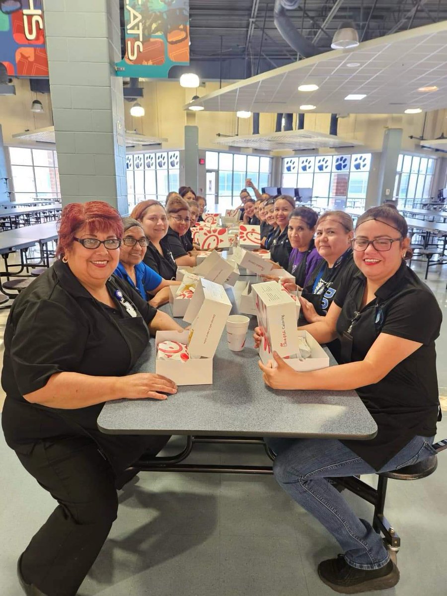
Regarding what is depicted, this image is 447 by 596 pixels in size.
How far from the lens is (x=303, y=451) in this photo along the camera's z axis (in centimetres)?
140

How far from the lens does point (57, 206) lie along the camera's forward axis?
495 inches

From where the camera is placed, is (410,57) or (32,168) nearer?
(410,57)

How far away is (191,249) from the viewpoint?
468 cm

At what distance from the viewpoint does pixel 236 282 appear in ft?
9.77

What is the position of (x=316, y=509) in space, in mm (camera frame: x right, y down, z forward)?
(360, 819, 1414)

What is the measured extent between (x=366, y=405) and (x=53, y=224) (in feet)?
23.6

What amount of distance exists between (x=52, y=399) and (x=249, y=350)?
0.83 meters

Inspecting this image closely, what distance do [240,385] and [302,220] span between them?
172 centimetres

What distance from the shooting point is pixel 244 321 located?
1.63 meters

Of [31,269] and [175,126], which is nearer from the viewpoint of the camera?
[31,269]

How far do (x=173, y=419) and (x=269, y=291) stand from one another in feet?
1.90

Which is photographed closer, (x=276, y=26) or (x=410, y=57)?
(x=410, y=57)

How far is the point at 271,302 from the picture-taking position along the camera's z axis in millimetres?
1244

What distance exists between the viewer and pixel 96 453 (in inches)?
54.8

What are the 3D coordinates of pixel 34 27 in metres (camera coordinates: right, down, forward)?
(-1.71, -2.45, 3.31)

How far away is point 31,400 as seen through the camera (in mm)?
1200

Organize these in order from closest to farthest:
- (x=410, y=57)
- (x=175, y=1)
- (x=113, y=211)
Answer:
(x=113, y=211) < (x=175, y=1) < (x=410, y=57)

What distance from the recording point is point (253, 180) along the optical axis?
17.8m

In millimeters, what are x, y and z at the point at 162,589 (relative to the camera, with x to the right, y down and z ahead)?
(-235, 1129, 1416)

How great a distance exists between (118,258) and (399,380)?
1.15 meters

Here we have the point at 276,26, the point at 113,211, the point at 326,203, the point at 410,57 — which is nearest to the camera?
the point at 113,211

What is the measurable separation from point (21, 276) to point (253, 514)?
4.37 m
